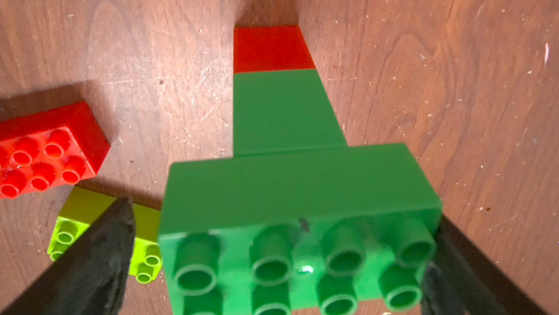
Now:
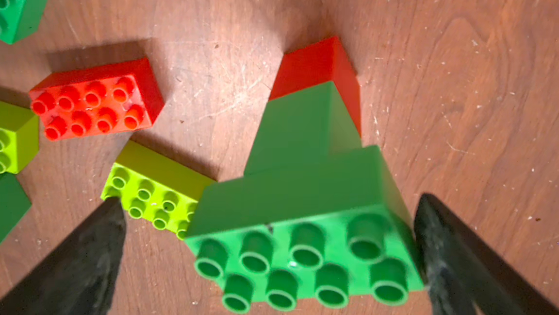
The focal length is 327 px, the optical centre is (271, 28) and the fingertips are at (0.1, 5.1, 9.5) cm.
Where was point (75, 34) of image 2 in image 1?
out of view
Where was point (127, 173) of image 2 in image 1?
[74, 226]
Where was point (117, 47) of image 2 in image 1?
[49, 93]
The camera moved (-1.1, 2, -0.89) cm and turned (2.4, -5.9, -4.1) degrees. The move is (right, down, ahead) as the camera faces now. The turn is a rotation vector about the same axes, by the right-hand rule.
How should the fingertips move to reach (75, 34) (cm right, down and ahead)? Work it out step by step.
Match in image 1: out of view, so can't triangulate
Depth by eye ≈ 18.1 cm
Right of the camera = (x − centre x) × depth / focal length = (75 − 271) × 18.1 / 327 = -10.8 cm
Down from the camera = (y − centre y) × depth / focal length = (34 − 28) × 18.1 / 327 = 0.3 cm
Offset = (right, down, depth) − fingertips = (-10.8, 0.3, 18.1) − (0.1, 5.1, 9.5) = (-10.9, -4.8, 8.6) cm
Between the fingers? no
